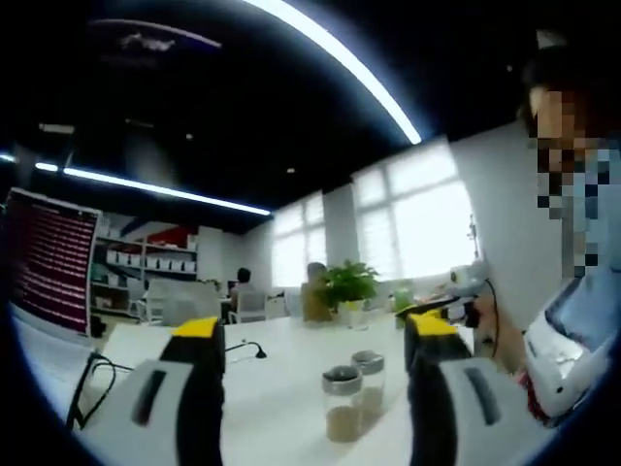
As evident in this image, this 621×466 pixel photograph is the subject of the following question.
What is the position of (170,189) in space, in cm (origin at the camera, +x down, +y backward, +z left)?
(-72.6, -289.1, 262.0)

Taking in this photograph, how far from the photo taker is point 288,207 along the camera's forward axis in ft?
14.821

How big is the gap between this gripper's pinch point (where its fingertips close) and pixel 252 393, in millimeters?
386

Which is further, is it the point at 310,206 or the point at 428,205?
the point at 310,206

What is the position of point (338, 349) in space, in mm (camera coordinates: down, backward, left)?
(424, -633, -77)

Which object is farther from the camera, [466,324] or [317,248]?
[317,248]

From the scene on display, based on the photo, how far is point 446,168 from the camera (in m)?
2.248

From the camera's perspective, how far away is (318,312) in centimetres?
120.2

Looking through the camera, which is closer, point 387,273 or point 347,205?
point 387,273

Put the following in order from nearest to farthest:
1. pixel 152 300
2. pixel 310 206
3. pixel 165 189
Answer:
pixel 152 300, pixel 165 189, pixel 310 206

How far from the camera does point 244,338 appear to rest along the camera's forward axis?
78.8 cm

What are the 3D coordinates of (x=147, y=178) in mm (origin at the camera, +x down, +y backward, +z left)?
(-973, -2699, 3162)

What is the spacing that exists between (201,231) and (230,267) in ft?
4.145

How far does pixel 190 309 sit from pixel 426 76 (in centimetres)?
322.0

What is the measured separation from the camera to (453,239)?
2095mm

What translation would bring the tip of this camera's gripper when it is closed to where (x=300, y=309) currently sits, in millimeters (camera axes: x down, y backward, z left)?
(495, -1203, 110)

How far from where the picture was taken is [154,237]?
383.5 cm

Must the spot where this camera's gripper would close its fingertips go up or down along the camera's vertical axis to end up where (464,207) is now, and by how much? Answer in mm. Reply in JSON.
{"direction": "up", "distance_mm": 340}

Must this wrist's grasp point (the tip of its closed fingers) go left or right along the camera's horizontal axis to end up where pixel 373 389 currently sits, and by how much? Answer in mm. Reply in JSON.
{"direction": "right", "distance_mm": 90}

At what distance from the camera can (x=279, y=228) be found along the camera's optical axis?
15.092 ft

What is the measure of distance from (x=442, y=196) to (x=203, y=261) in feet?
17.294

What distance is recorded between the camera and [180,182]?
3.145 metres

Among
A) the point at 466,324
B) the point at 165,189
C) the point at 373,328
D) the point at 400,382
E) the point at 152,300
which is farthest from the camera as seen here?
the point at 165,189

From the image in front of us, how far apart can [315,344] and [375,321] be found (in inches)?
18.58

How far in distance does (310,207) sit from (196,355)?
400.2 centimetres

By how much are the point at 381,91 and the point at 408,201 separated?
61.66 inches

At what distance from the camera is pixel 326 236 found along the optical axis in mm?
3537
